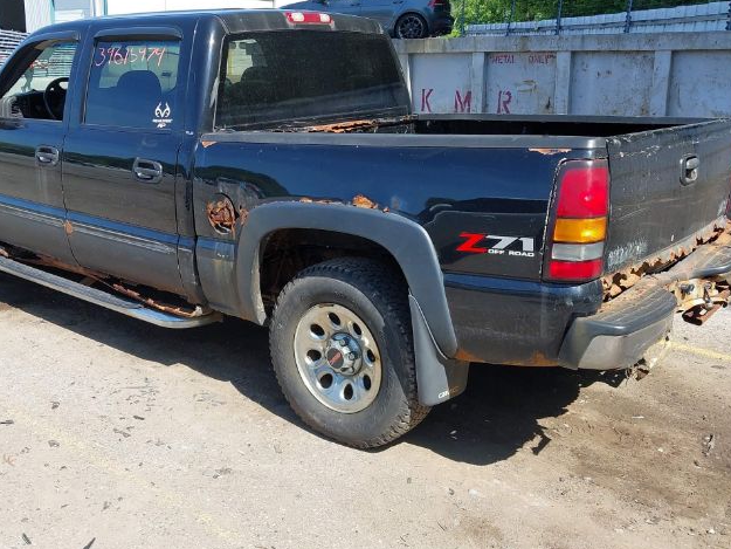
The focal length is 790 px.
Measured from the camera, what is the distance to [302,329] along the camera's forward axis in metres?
3.75

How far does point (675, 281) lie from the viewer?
11.6 ft

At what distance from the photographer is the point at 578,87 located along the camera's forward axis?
8469 millimetres

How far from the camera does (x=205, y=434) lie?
3811mm

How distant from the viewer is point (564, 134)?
4.86 meters

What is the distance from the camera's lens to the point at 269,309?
4.38 meters

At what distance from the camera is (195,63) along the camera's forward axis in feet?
12.8

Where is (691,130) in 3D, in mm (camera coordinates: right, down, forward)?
(1470, -651, 3608)

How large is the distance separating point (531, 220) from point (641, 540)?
130 cm

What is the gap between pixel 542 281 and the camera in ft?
9.79

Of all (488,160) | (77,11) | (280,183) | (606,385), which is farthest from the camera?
(77,11)

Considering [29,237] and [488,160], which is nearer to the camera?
[488,160]

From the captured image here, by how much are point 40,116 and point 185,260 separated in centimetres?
231

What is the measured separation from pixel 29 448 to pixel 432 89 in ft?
24.8

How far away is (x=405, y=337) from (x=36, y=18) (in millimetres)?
34251

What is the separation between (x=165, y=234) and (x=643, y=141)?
2.37 metres

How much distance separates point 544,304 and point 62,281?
3.14 metres

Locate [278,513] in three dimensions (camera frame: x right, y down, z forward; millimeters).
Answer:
(-351, 963, 3202)

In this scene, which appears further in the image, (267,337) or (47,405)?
(267,337)

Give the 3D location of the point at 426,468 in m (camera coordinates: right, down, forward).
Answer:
(0.27, 0.87, 3.59)

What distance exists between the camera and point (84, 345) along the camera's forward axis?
487cm

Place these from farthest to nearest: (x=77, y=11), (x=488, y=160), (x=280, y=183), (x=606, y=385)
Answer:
1. (x=77, y=11)
2. (x=606, y=385)
3. (x=280, y=183)
4. (x=488, y=160)

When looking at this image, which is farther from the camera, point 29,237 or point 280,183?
point 29,237
